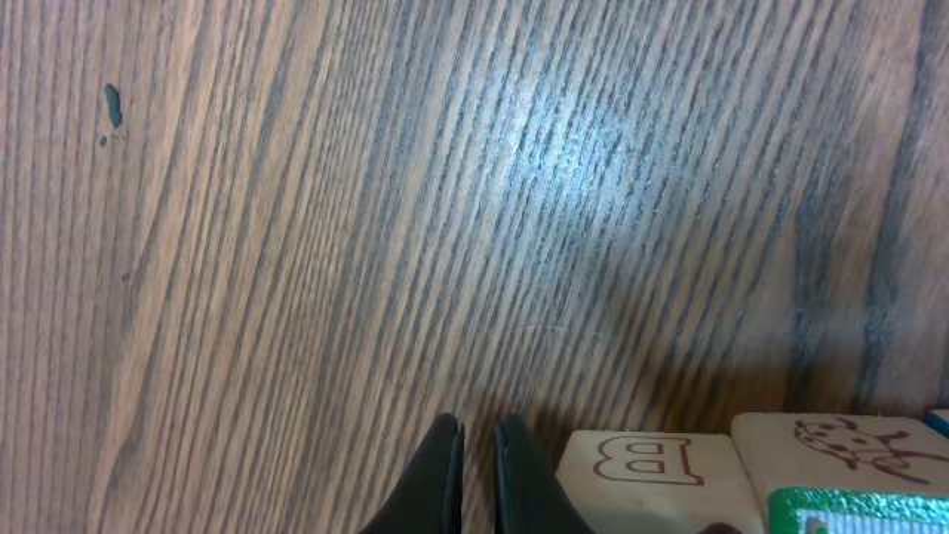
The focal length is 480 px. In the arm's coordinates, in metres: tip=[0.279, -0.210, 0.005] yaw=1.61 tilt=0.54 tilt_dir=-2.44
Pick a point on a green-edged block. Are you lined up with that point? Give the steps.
Green-edged block: at (808, 511)
Where the gripper would land: (494, 415)
Error right in the image ≈ 0.053 m
Error up in the image ≈ 0.003 m
Image right, in the arm's axes = (cos(yaw), sin(yaw)) = (cos(1.61), sin(1.61)) = (-0.039, 0.999)
Image up, in the arm's axes = (-sin(yaw), cos(yaw)) = (-0.999, -0.039)
Move = error right × image right + error up × image up = 0.053 × (-0.039, 0.999) + 0.003 × (-0.999, -0.039) = (-0.005, 0.053) m
Target = tip + move = (0.279, -0.210) + (-0.005, 0.053) = (0.274, -0.157) m
Length of the move = √((-0.005)² + 0.053²) = 0.053 m
Lined up (within 0.02 m)? 0.053 ≥ 0.02, so no
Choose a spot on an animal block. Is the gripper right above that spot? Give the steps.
Animal block: at (647, 481)
Where the gripper would land: (494, 415)
Error right in the image ≈ 0.033 m
Error up in the image ≈ 0.002 m
Image right, in the arm's axes = (cos(yaw), sin(yaw)) = (cos(1.61), sin(1.61)) = (-0.039, 0.999)
Image up, in the arm's axes = (-sin(yaw), cos(yaw)) = (-0.999, -0.039)
Move = error right × image right + error up × image up = 0.033 × (-0.039, 0.999) + 0.002 × (-0.999, -0.039) = (-0.003, 0.033) m
Target = tip + move = (0.279, -0.210) + (-0.003, 0.033) = (0.276, -0.177) m
Length of the move = √((-0.003)² + 0.033²) = 0.033 m
Lined up (within 0.02 m)? 0.033 ≥ 0.02, so no
